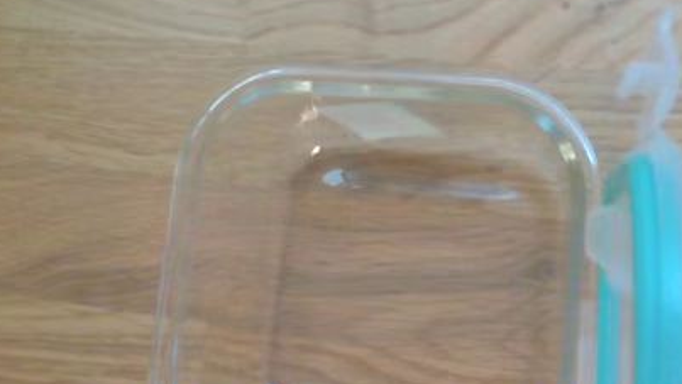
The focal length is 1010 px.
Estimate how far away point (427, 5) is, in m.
0.356
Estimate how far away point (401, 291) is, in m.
0.344
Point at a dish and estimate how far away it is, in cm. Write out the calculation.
Location: (371, 315)
Opposite edges: (160, 276), (578, 319)
Span in pixels = √((578 - 160)² + (319 - 276)²) = 420 px
Real span ≈ 14.9 cm
Depth = focal length × real span / span in pixels = 1010 × 14.9 / 420 = 35.8 cm
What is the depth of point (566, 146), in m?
0.336
